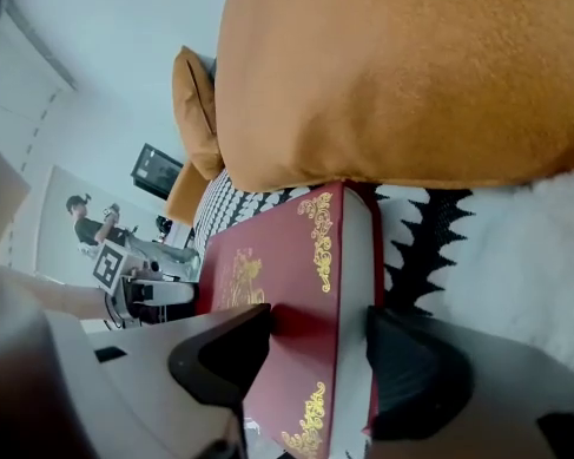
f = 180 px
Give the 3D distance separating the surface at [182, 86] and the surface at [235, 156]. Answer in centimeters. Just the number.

60.8

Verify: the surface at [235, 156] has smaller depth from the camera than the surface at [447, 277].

No.

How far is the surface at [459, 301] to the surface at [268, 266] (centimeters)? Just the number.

11.7

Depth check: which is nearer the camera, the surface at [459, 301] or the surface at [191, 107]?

surface at [459, 301]

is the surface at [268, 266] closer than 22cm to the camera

Yes.

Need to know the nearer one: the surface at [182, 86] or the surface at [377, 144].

surface at [377, 144]

